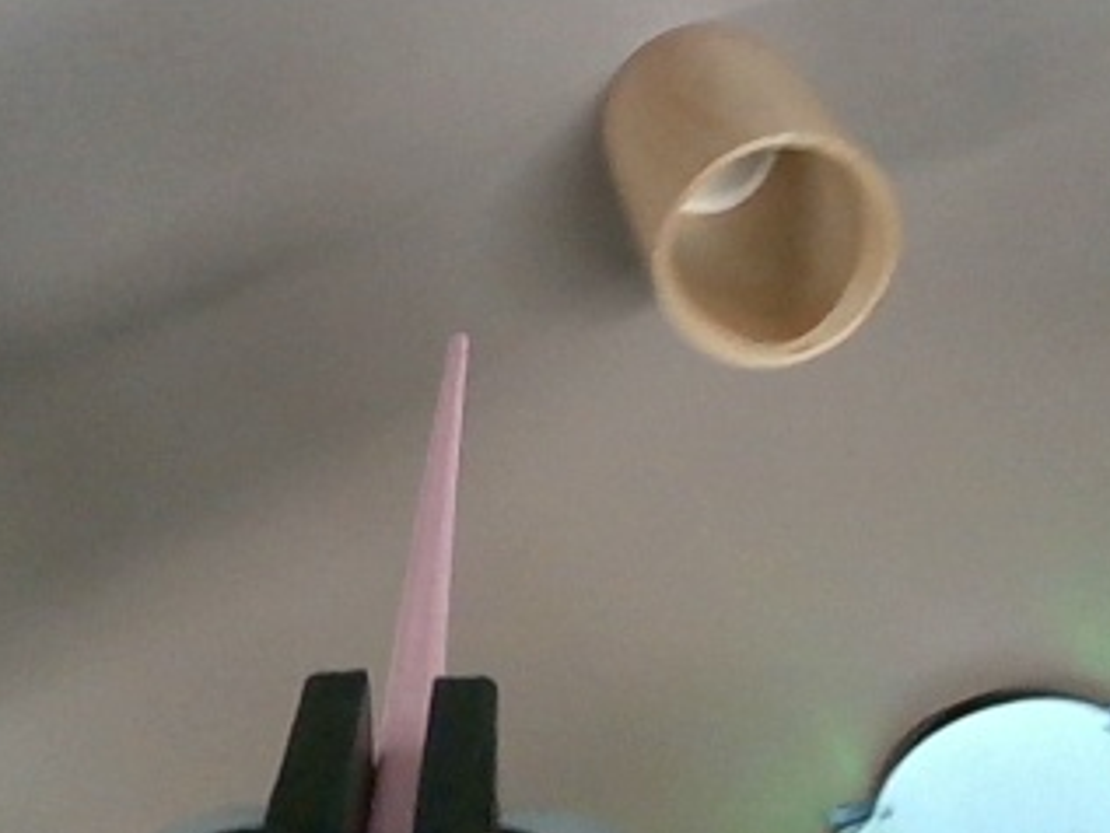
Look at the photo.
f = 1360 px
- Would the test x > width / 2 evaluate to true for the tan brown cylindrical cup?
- yes
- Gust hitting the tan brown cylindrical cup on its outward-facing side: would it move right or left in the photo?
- left
